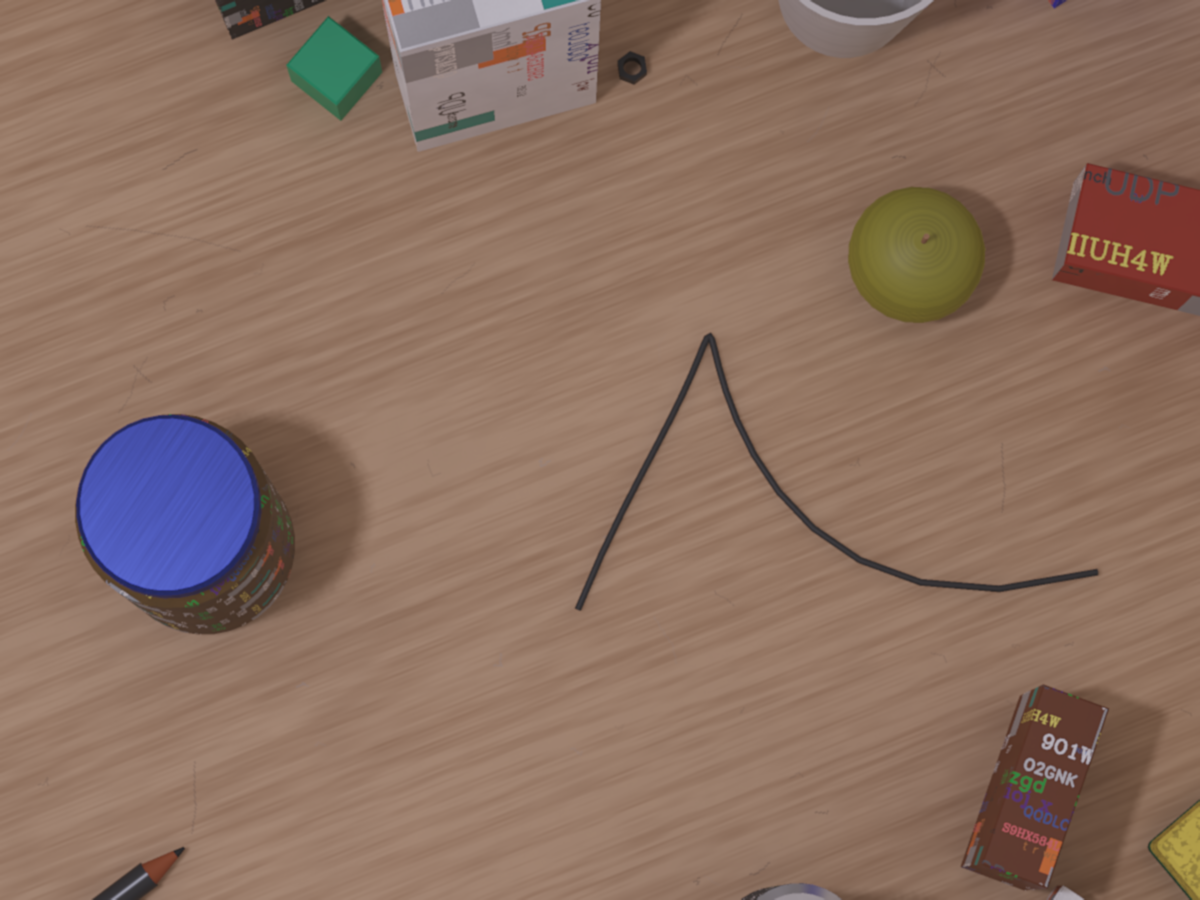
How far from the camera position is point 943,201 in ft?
4.58

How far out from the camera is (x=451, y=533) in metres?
1.42

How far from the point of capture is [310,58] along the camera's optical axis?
142.3cm

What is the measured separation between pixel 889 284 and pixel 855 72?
0.400ft

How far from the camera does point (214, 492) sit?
1274 mm

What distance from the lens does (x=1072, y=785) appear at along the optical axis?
1.34m

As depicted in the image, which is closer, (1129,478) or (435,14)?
(435,14)

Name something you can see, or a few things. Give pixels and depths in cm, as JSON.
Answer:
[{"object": "jar", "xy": [185, 524], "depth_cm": 127.1}, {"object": "nut", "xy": [636, 59], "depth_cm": 145.1}]

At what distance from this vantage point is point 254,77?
145.2 cm

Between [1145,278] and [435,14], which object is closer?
[435,14]

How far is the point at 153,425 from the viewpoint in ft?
4.19

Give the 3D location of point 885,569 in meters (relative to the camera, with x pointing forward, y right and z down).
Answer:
(1.418, 0.130, 0.055)

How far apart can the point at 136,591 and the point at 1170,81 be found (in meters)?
0.54

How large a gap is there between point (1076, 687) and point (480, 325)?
0.32 m

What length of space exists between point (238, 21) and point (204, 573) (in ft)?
0.97

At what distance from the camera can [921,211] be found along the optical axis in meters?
1.39

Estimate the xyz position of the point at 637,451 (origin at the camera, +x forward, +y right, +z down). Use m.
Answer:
(1.428, 0.017, 0.001)

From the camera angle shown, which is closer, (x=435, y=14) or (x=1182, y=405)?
(x=435, y=14)
